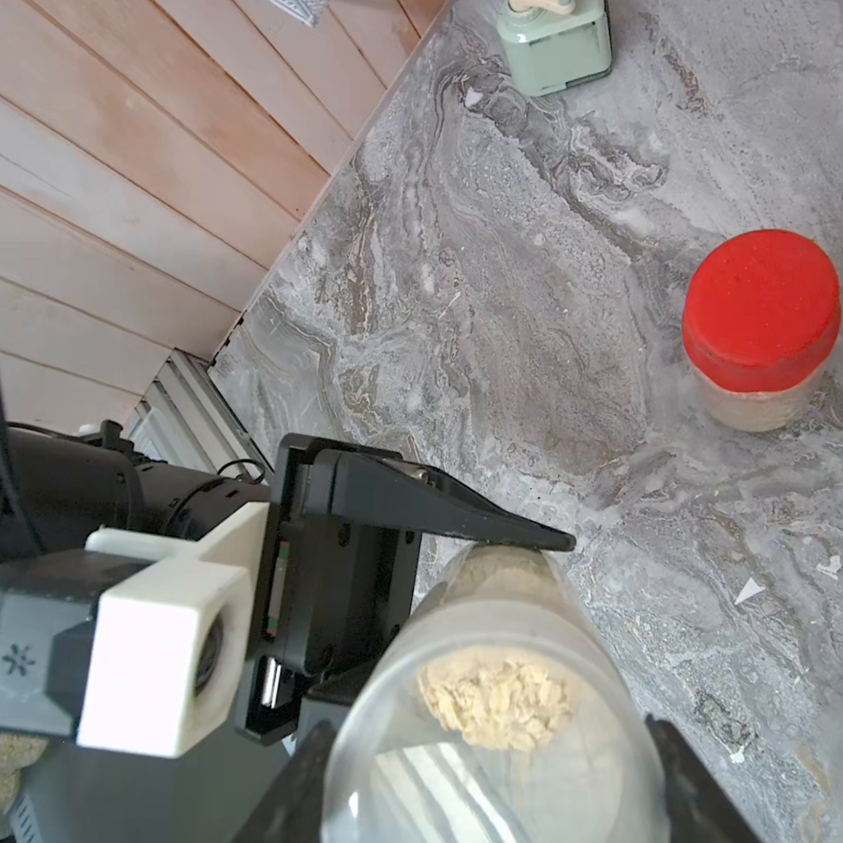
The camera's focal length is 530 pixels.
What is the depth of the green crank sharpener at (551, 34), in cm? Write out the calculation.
Physical size ≈ 8.7 cm
Edges: (500, 40), (608, 29)
Apparent size = √((608 − 500)² + (40 − 29)²) = 109 px
Depth = focal length × physical size / apparent size = 530 × 8.7 / 109 = 42.3 cm
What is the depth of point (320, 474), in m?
0.179
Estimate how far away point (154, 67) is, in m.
0.496
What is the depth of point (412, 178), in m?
0.538
